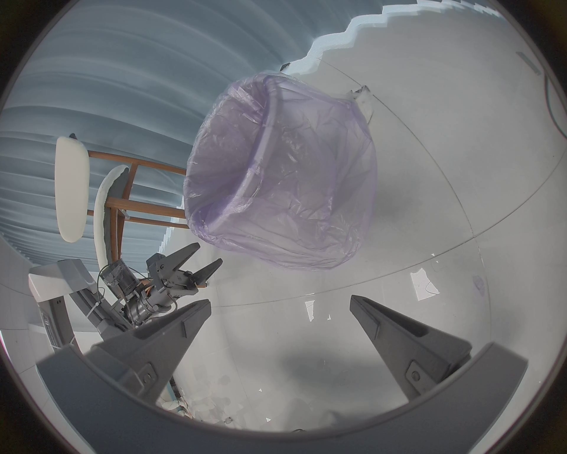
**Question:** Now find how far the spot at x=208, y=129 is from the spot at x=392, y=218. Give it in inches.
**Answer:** It's about 14.7 inches.

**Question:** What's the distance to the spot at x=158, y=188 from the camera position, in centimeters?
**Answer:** I'd say 78.5 centimeters.

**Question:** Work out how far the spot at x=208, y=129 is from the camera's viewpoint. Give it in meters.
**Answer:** I'd estimate 0.234 meters.

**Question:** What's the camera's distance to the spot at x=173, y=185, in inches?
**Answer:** The camera is 32.9 inches from the spot at x=173, y=185.

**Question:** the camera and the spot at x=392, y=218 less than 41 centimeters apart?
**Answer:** yes

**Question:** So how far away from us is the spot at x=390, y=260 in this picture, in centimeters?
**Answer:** Maybe 22.7 centimeters.

